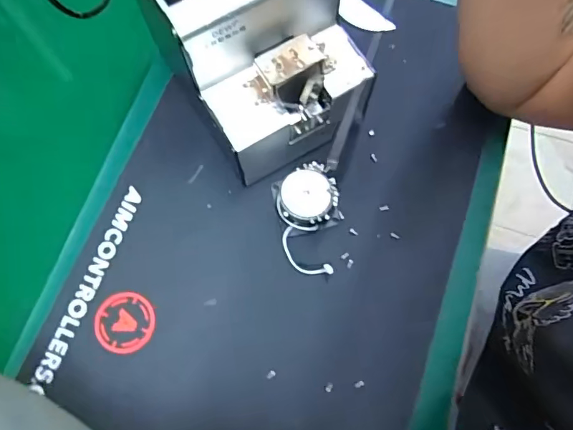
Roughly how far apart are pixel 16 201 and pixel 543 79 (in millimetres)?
560

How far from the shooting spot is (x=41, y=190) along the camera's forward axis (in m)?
0.555

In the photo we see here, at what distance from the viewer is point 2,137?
53.0 centimetres

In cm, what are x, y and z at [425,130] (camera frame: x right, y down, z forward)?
(12.9, -7.8, 41.7)

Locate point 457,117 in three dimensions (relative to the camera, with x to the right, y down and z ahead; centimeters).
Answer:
(16.0, -9.1, 41.9)

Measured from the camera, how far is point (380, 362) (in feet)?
1.171

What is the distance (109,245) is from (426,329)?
275 millimetres

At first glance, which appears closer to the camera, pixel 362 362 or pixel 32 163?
pixel 362 362

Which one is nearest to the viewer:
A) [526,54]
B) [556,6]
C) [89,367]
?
[556,6]

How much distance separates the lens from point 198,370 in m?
0.352

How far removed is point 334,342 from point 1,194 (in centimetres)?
42.9

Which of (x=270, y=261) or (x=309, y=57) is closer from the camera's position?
(x=309, y=57)

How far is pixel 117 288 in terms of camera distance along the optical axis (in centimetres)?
37.6

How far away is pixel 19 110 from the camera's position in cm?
54.1

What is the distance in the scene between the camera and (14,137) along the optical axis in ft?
1.765

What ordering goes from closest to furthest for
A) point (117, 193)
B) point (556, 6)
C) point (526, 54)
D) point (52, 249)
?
1. point (556, 6)
2. point (526, 54)
3. point (117, 193)
4. point (52, 249)

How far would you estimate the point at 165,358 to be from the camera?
14.10 inches

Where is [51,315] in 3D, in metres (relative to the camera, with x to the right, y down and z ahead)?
(-0.196, 0.084, 0.372)

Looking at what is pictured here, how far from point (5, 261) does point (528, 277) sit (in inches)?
20.94

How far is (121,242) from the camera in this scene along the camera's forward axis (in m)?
0.388

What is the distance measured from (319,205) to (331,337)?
10.8cm

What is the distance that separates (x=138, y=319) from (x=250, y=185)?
0.148 m
